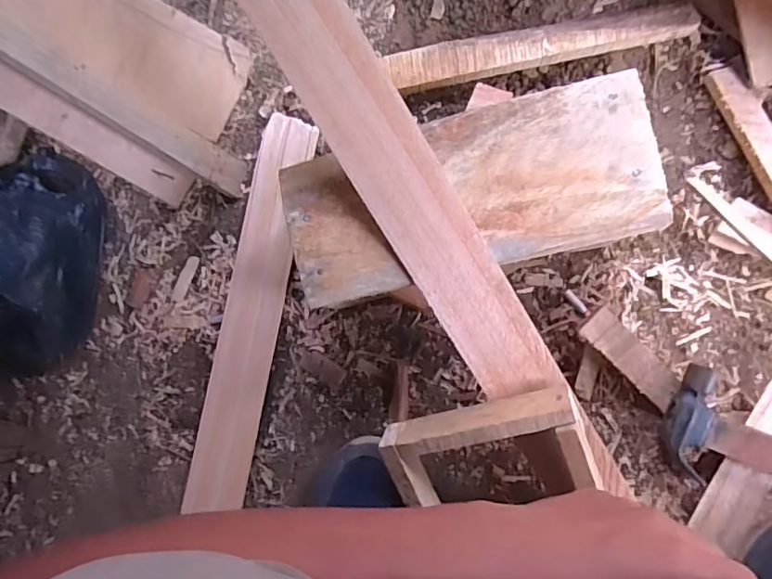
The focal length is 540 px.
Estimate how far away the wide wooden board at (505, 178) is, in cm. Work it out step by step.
Edge pixels: (289, 236), (658, 148)
Physical size ≈ 28.2 cm
Apparent size = √((658 - 289)² + (236 - 148)²) = 379 px
Depth = focal length · physical size / apparent size = 540 · 28.2 / 379 = 40.2 cm
